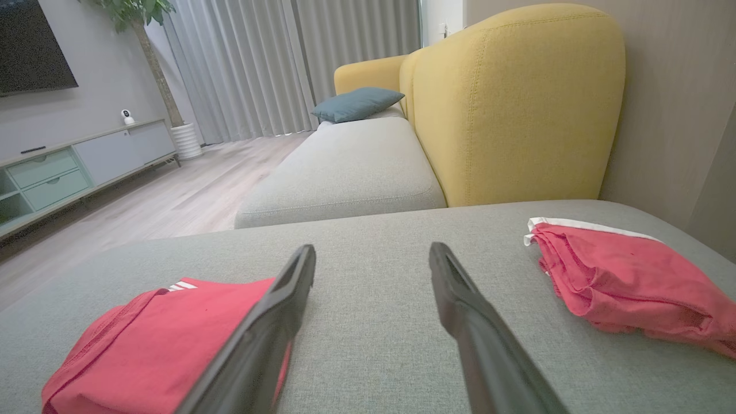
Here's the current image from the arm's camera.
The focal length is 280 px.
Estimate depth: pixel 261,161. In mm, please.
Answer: about 2632 millimeters
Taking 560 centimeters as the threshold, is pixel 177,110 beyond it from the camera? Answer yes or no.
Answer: no
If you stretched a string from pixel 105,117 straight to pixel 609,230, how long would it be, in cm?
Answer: about 357.4 centimeters
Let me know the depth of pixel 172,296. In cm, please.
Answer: about 32.4 centimeters
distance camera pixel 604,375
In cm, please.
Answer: about 22.1 centimeters
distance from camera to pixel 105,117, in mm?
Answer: about 2471 millimeters
